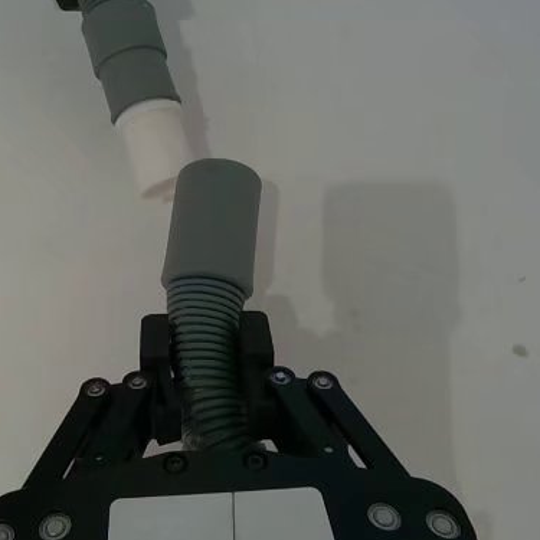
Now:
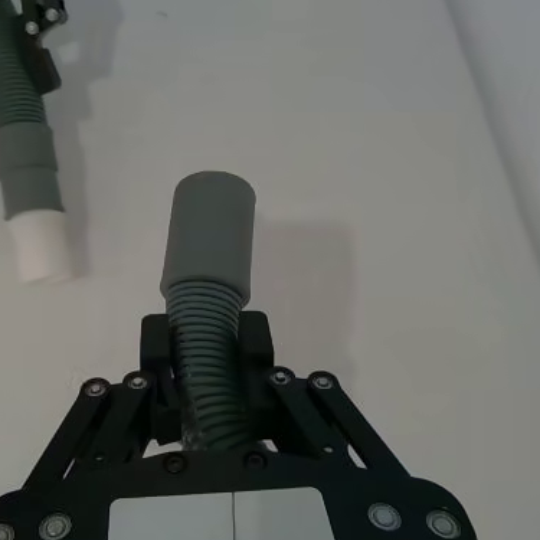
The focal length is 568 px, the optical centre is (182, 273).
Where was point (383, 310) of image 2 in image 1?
[519, 209]
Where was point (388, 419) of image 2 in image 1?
[539, 337]
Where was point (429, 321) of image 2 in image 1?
out of view
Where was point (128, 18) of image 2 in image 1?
out of view
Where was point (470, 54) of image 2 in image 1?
out of view
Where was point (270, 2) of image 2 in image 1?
out of view
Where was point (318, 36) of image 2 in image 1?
out of view
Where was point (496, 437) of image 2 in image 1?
out of view
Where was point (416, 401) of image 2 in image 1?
out of view
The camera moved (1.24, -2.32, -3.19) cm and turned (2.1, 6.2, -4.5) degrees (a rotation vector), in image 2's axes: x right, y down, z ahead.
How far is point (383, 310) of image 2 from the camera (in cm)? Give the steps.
Same point in image 1: (519, 209)
Lens distortion: small
Without the rotation = (519, 209) rotated by (-2.1, -6.2, 4.5) degrees = (443, 256)
Disparity in x = 443 − 383 = 60 px
Pixels from centre = 443 − 182 = 261 px
Depth = (focal length × move right − pixels from centre × move ahead) / disparity = (568 × 1.24 − 261 × (-3.19)) / 60 = (704.32 − (-832.59)) / 60 = 1536.91 / 60 = 25.6 cm
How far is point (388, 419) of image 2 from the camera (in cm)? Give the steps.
Same point in image 1: (539, 337)
Lens distortion: small
Without the rotation = (539, 337) rotated by (-2.1, -6.2, 4.5) degrees = (454, 378)
Disparity in x = 454 − 388 = 66 px
Pixels from centre = 454 − 182 = 272 px
Depth = (focal length × move right − pixels from centre × move ahead) / disparity = (568 × 1.24 − 272 × (-3.19)) / 66 = (704.32 − (-867.68)) / 66 = 1572 / 66 = 23.8 cm
